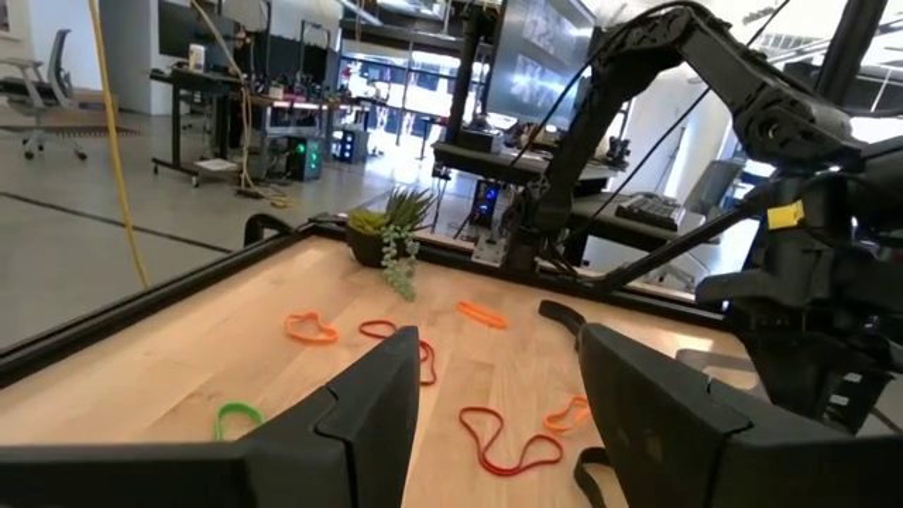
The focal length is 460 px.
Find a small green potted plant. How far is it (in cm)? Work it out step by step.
Pixel: (381, 240)
Edges: (346, 230), (417, 245)
Apparent size = √((417 - 346)² + (245 - 230)²) = 73 px
Real size ≈ 10.9 cm
Distance = focal length · real size / apparent size = 460 · 10.9 / 73 = 68.7 cm
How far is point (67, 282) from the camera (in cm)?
205.4
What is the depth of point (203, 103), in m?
4.71
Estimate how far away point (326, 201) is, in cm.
426.0
